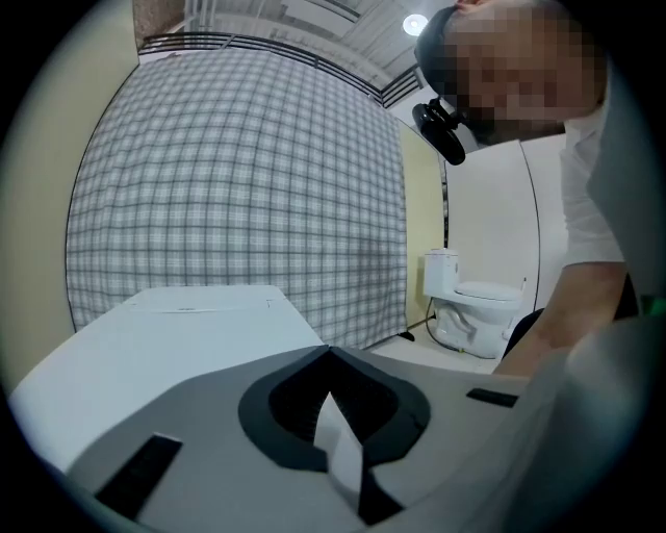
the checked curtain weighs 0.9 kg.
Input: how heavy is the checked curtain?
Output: 0.9 kg
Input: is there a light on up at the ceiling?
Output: yes, there is
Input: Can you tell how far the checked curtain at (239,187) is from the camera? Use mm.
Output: about 468 millimeters
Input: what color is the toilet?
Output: the toilet is white.
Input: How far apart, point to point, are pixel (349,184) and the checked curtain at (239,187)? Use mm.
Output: about 479 millimeters
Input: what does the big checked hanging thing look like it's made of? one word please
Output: fabric
